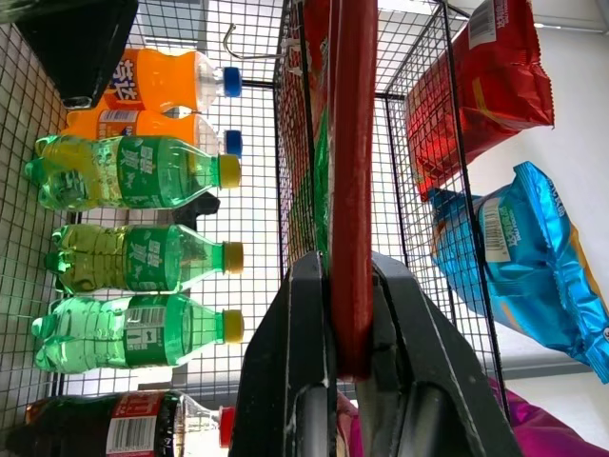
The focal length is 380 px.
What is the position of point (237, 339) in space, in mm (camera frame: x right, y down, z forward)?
(-53, 97, 320)

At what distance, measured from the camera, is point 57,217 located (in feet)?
1.068

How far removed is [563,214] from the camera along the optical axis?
24.8 cm

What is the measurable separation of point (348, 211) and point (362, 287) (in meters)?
0.013

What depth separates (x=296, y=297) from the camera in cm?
7.2

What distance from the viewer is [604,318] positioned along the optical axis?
245 millimetres

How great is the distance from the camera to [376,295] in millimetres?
74

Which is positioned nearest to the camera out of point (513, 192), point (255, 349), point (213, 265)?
point (255, 349)

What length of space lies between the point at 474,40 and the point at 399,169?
0.167 m

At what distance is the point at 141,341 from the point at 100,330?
0.033 m

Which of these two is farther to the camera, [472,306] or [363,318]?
[472,306]

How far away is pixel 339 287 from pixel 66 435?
29.1 centimetres

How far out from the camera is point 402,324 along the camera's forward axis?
6.5 cm

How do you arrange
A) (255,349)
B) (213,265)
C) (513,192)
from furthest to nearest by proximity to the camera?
(213,265) > (513,192) > (255,349)

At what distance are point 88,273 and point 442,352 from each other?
0.311 meters

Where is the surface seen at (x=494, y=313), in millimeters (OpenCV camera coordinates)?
(148, 67, 283)

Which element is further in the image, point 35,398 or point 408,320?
point 35,398

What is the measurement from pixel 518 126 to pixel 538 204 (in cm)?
9.2

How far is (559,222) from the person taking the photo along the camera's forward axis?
245 millimetres

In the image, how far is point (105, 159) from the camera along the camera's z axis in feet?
0.945

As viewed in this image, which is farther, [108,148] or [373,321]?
[108,148]

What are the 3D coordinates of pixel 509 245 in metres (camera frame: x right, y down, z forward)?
(0.145, 0.013, 0.256)

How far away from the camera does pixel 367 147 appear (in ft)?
0.201
